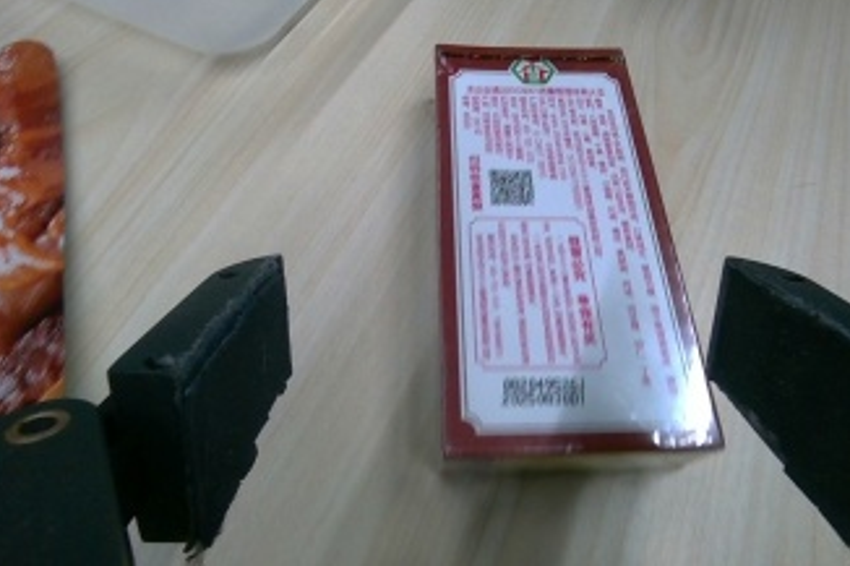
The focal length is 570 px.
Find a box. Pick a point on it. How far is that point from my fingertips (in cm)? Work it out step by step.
Where the fingertips would meet: at (499, 290), depth ≈ 11.4 cm
Box: at (574, 384), depth ≈ 12.0 cm
Forward = object depth − fingertip depth = 12.0 − 11.4 = 0.6 cm
Right of the fingertips ≈ 1.7 cm
Down from the fingertips ≈ 2.0 cm
Straight-line distance = √(forward² + right² + down²) = √(0.6² + 1.7² + 2.0²) = 2.7 cm
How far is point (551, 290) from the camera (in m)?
0.13
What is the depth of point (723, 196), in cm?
17.9
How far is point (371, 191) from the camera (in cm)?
17.3
